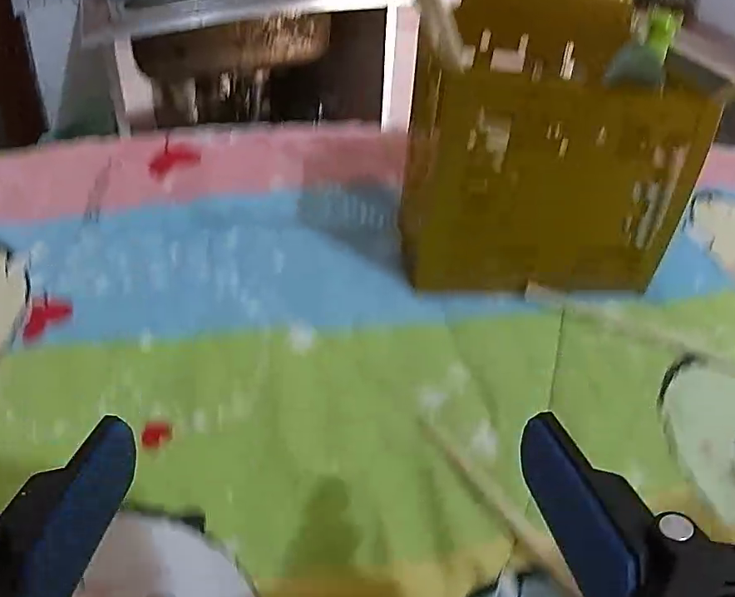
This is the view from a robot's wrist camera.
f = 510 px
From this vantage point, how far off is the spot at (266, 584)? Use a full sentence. As far as I can tell, the spot at (266, 584) is 6 inches from the camera.
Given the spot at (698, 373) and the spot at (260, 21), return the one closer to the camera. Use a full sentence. Depth-wise, of the spot at (698, 373) and the spot at (260, 21), the nearer is the spot at (698, 373).
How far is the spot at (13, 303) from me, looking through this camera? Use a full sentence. In this image, the depth of the spot at (13, 303) is roughly 9 inches.
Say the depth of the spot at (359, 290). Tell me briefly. The spot at (359, 290) is at a depth of 11 inches.
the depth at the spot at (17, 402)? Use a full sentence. The distance from the camera to the spot at (17, 402) is 8 inches.
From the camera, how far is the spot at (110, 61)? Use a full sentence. From where the picture was taken, the spot at (110, 61) is about 29 inches away.
